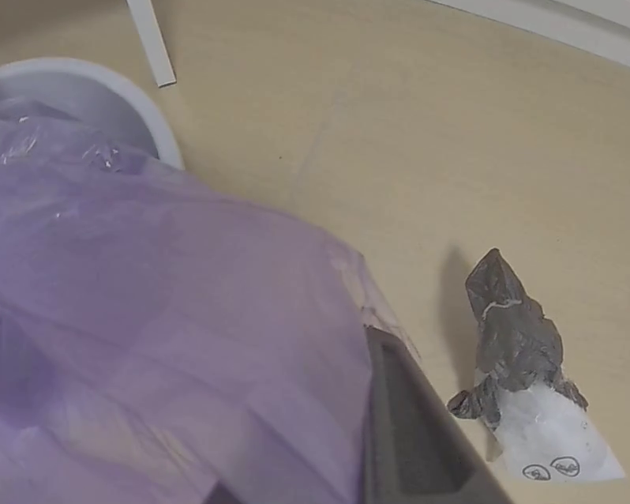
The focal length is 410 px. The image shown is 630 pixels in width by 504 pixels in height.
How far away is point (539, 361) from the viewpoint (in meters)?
0.279

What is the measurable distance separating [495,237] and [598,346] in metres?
0.167

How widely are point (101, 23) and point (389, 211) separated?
21.51 inches

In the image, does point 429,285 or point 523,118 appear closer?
point 429,285

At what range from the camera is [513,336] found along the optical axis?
0.955ft

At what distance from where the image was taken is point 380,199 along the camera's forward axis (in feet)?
1.488

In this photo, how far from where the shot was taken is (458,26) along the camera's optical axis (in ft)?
1.840

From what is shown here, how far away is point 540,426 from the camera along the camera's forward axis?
1.011 feet

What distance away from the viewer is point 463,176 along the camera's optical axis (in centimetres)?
46.5

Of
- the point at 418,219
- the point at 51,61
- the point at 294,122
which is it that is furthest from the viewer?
the point at 294,122

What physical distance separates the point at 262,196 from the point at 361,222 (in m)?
0.114

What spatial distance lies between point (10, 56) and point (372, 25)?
1.974 ft

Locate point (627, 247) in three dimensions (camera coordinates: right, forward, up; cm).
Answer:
(38.2, 43.1, -1.8)

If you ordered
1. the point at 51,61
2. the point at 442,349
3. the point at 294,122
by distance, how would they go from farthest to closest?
the point at 294,122
the point at 442,349
the point at 51,61

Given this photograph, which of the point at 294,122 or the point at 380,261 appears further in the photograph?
the point at 294,122

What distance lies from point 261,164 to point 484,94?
32.6cm

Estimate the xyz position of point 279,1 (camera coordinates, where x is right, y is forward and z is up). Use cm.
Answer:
(-6.5, 57.4, 39.8)

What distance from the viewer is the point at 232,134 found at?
48.1 centimetres

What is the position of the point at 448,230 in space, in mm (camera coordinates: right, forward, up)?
(147, 441, 20)

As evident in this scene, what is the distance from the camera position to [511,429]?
326 millimetres

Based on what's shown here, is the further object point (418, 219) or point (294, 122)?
point (294, 122)

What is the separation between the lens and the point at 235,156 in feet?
1.543

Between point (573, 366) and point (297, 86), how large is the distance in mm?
468
